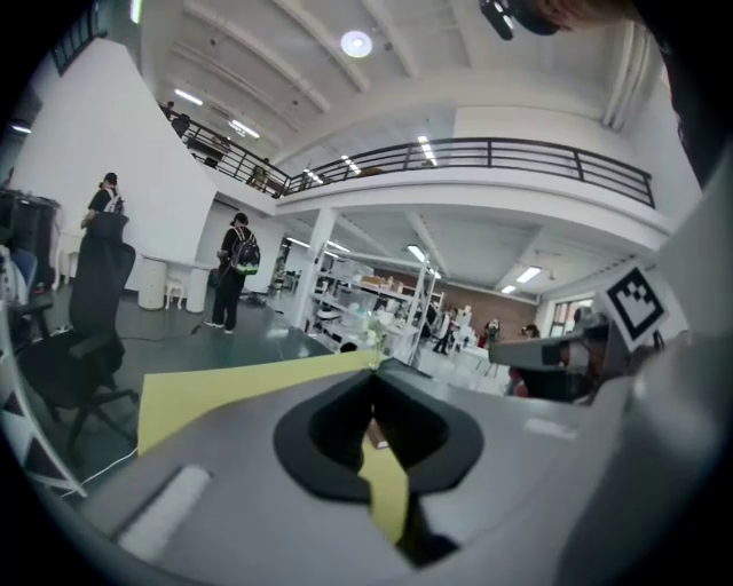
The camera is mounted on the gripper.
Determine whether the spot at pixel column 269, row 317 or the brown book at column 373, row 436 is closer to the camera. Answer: the brown book at column 373, row 436
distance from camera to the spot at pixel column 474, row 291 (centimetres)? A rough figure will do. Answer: 602 centimetres
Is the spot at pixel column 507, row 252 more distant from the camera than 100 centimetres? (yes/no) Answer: yes
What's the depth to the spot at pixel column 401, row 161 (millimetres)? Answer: 2453 millimetres
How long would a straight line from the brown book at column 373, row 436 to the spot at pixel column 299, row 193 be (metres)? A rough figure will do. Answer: 4.25 metres
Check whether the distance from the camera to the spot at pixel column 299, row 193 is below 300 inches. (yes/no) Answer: yes
